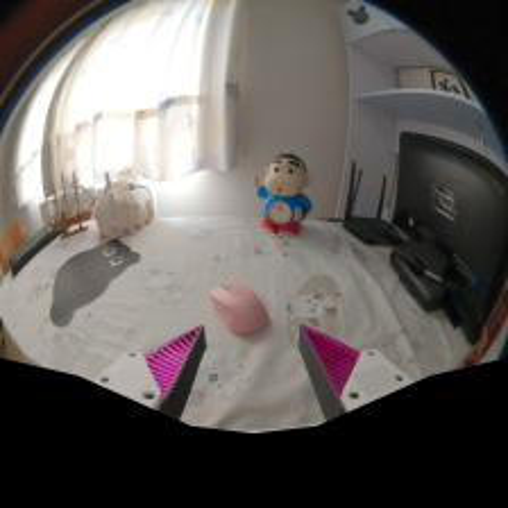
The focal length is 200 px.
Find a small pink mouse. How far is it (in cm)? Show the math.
Pixel: (239, 305)
Endpoints: (223, 316), (254, 297)
Size in pixels = sqrt((254 - 223)^2 + (316 - 297)^2) = 36 px
True size: about 5.4 cm
Distance = focal length * true size / size in pixels = 200 * 5.4 / 36 = 30.0 cm
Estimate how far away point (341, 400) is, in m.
0.060
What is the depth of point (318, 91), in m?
0.596
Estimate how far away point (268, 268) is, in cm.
41.6
